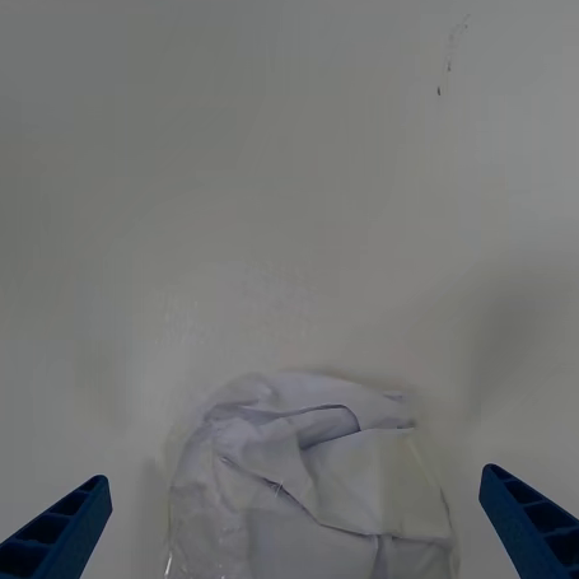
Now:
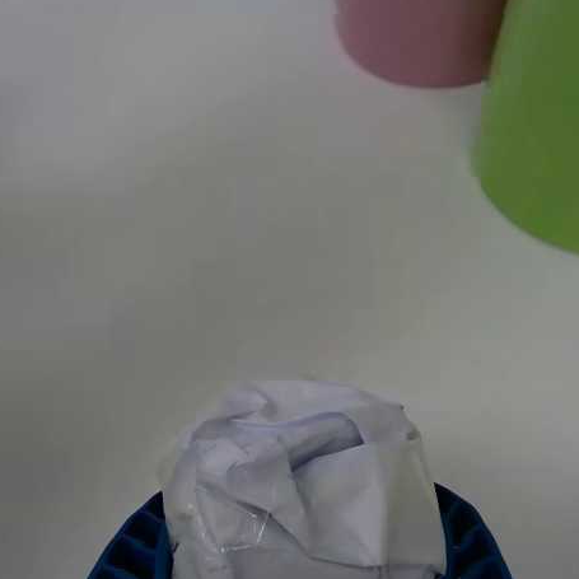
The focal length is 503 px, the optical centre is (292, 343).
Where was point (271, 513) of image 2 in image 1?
moved
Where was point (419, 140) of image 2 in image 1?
out of view
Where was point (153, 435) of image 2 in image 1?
[122, 130]
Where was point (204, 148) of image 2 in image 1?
out of view
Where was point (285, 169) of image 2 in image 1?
out of view
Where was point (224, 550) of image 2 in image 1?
moved
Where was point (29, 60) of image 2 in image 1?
out of view
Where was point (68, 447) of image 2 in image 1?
out of view
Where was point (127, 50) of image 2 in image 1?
out of view
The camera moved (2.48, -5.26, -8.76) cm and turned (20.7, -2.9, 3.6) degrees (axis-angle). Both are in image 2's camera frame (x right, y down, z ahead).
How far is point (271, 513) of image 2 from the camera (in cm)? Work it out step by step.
In image 1: it moved, so can't triangulate
Estimated depth ≈ 9.4 cm
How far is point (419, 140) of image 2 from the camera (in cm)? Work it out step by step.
In image 1: out of view, so can't triangulate
Estimated depth ≈ 31.6 cm
